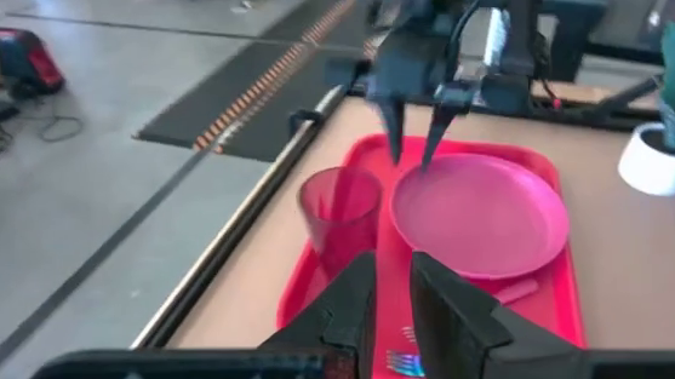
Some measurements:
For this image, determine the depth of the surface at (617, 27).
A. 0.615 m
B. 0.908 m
B
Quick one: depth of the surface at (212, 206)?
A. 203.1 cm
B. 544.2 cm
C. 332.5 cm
A
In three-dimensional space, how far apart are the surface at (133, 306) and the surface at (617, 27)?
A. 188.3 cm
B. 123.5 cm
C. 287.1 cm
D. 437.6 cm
A
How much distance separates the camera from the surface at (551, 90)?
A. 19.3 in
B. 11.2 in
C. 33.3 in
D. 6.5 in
C
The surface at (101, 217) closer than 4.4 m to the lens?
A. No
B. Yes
B
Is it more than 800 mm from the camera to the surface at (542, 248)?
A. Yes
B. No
B
